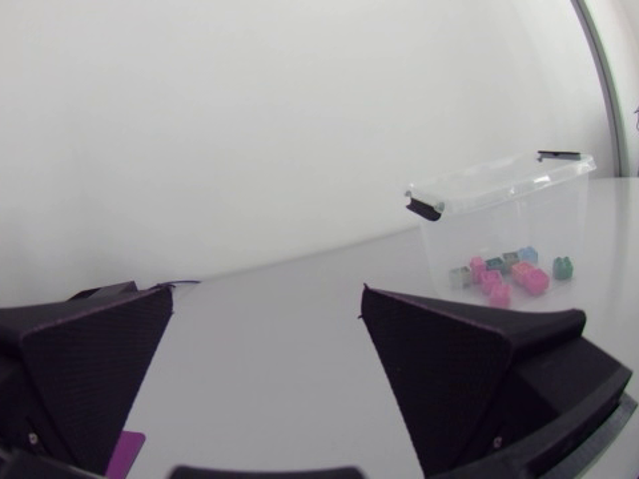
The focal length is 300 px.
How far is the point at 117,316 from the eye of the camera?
0.064 m

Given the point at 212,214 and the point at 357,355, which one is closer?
the point at 357,355

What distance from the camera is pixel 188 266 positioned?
797 mm

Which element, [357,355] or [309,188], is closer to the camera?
[357,355]

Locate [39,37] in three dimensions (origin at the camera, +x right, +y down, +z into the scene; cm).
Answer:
(-97.2, -72.7, 53.2)

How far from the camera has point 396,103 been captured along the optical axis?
0.734 metres

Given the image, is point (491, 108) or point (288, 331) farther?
point (491, 108)

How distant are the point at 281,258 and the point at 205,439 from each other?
576 mm

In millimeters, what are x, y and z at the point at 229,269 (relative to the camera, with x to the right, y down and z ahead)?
(-247, 85, 809)

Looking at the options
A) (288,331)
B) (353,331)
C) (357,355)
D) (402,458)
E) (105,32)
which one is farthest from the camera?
(105,32)

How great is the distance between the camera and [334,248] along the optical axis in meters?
0.817

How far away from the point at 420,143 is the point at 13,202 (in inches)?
55.40

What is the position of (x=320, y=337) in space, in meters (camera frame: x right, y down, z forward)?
(0.004, 0.146, 0.435)

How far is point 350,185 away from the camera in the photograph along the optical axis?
779 millimetres

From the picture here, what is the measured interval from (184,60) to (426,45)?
0.686 metres

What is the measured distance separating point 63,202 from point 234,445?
0.924 metres

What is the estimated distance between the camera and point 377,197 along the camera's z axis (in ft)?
2.602

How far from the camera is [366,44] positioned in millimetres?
686

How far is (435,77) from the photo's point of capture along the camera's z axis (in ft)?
2.375

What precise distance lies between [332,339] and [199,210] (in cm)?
53.0

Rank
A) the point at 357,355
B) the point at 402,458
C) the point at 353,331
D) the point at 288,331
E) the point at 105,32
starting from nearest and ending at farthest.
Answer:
the point at 402,458, the point at 357,355, the point at 353,331, the point at 288,331, the point at 105,32

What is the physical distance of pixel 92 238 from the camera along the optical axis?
74.8 centimetres

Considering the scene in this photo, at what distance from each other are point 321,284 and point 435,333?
56.0cm
